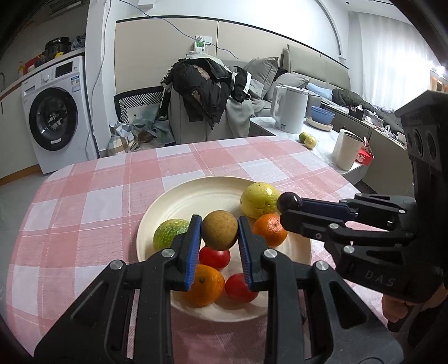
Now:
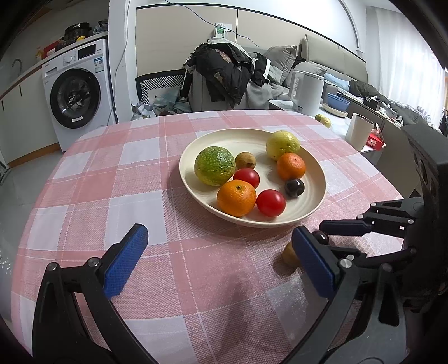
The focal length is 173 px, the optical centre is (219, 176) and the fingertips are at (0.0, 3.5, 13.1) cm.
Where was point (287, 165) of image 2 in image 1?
[265, 231]
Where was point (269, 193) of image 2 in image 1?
[238, 279]
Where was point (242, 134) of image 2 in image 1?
[214, 183]
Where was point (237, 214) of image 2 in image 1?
[202, 304]
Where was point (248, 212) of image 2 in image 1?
[216, 300]
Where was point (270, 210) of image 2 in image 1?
[240, 298]
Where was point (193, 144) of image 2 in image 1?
[155, 204]
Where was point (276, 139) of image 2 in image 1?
[251, 197]
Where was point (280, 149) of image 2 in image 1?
[256, 209]
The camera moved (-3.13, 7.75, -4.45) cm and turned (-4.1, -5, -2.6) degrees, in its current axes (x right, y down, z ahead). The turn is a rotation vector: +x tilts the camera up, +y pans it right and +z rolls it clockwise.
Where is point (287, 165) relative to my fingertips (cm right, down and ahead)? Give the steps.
Same point in image 1: (265, 231)
Lens distortion: too large to triangulate
Depth by eye ≈ 25.3 cm
Right of the camera ≈ 10.7 cm
Down from the camera ≈ -1.7 cm
Offset = (right, down, depth) - fingertips = (10.7, -1.7, 25.3) - (0.0, 3.5, 13.1) = (10.7, -5.2, 12.2) cm
If I closed now, would that point be between the fingertips? no
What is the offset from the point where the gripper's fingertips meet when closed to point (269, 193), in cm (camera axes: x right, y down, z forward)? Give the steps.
Same point in image 1: (238, 279)
Lens distortion: too large to triangulate
Depth by eye ≈ 20.4 cm
Right of the camera ≈ 6.2 cm
Down from the camera ≈ 2.1 cm
Offset = (right, down, depth) - fingertips = (6.2, 2.1, 20.4) - (0.0, 3.5, 13.1) = (6.2, -1.4, 7.3) cm
If I closed now, would that point be between the fingertips? no
